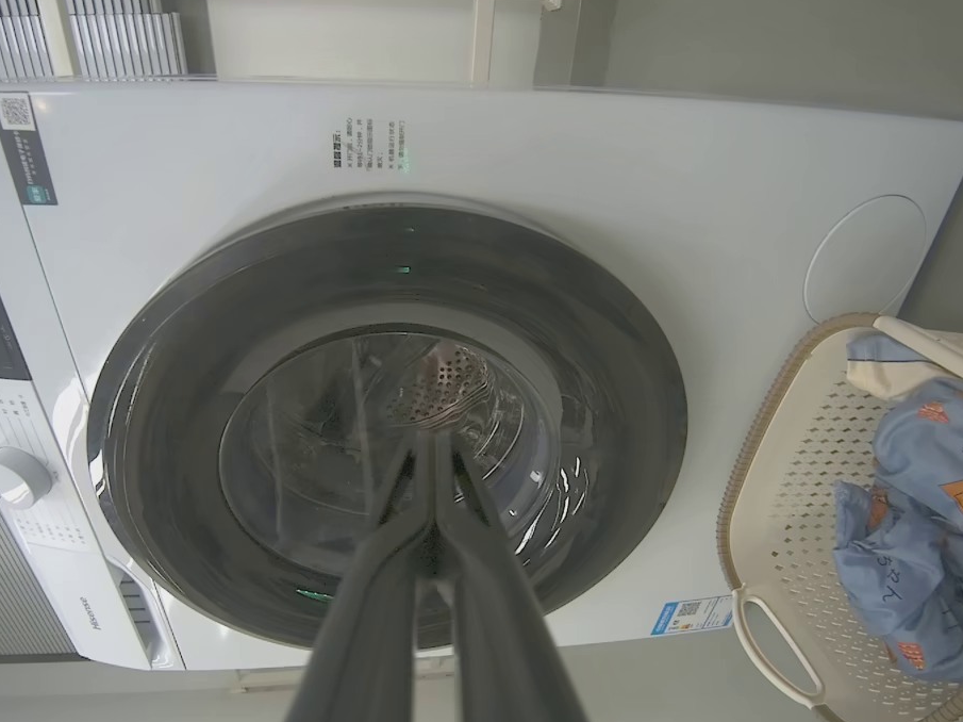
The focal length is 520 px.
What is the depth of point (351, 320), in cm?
35.5
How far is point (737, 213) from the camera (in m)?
0.376
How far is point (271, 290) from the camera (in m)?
0.321
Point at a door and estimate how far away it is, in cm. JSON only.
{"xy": [187, 330], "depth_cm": 33.1}
